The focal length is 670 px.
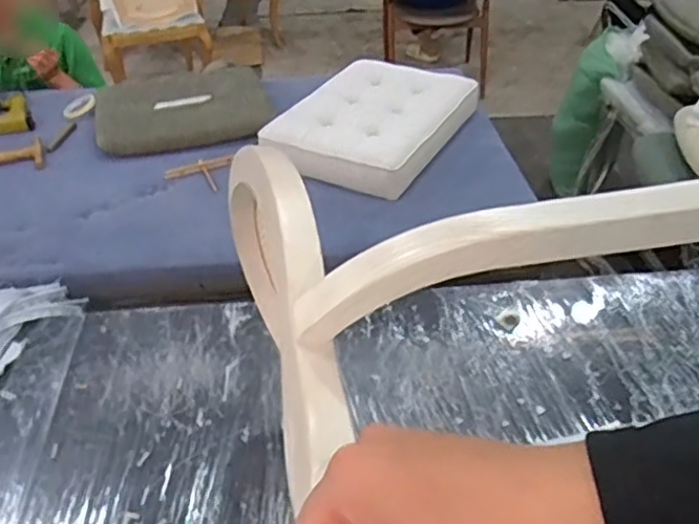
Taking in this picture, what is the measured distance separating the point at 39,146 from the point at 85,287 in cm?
53.1

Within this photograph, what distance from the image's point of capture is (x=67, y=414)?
1040 mm

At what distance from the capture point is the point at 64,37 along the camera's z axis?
234.9cm

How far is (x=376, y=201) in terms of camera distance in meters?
1.542

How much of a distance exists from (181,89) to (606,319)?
1.361 meters

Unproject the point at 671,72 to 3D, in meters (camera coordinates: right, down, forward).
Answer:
(1.024, -0.603, 2.108)

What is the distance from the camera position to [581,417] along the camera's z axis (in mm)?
1020

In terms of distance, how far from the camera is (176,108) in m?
1.822

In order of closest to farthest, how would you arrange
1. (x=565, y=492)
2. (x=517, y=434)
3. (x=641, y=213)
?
(x=565, y=492) < (x=641, y=213) < (x=517, y=434)

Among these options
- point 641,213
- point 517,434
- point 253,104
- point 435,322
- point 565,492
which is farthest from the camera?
point 253,104

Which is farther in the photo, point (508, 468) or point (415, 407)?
point (415, 407)

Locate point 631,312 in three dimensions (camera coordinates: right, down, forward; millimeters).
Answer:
(513, 93, 1206)

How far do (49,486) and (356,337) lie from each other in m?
0.517

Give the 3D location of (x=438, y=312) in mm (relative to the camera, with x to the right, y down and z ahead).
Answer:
(160, 92, 1195)

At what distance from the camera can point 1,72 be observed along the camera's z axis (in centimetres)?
235.1

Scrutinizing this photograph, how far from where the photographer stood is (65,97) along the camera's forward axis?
2.056 m

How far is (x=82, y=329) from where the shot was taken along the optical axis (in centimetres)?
119.5

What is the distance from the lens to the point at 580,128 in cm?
277.9

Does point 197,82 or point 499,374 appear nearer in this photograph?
point 499,374

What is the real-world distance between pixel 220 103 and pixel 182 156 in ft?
0.868

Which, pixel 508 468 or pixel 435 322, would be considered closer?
pixel 508 468

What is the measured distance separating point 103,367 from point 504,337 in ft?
2.247

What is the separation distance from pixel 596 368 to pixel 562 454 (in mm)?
891
